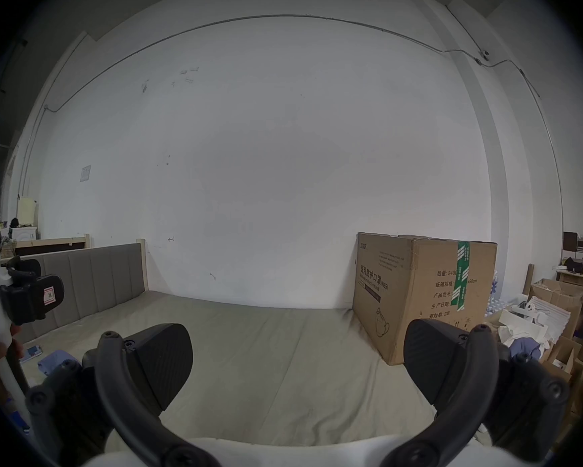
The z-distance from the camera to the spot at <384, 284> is 73.2 centimeters.
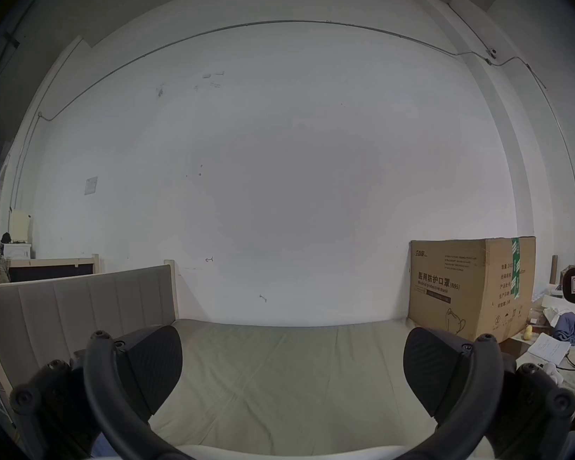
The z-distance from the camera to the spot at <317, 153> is 117.0 centimeters.
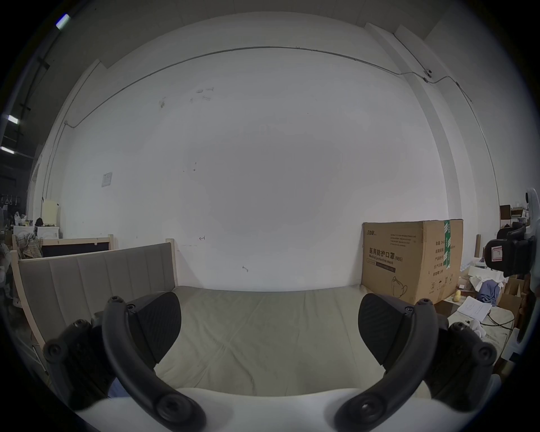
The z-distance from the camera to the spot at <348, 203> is 114.7 centimeters.
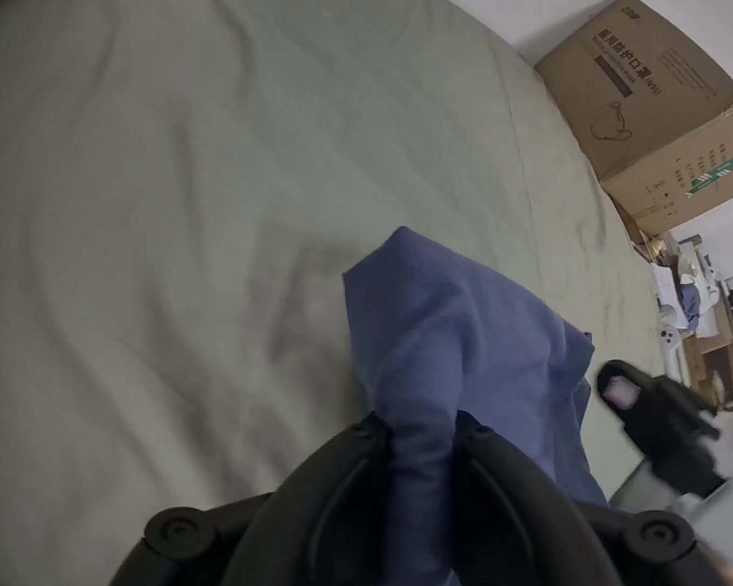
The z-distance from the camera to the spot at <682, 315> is 56.5 centimeters.
